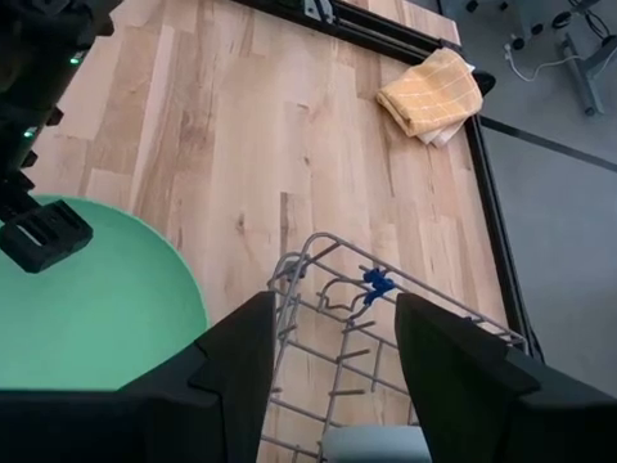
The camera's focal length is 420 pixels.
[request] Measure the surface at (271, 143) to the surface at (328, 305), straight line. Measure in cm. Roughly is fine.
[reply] About 23 centimeters apart.
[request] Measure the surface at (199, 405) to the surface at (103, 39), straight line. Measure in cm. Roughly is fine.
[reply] About 60 centimeters apart.
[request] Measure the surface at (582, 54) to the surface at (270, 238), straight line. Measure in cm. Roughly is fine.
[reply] About 349 centimeters apart.
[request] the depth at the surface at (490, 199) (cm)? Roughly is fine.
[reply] 69 centimeters from the camera.
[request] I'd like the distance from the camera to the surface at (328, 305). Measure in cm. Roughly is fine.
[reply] 50 centimeters.
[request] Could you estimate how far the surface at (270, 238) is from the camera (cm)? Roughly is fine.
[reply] About 51 centimeters from the camera.
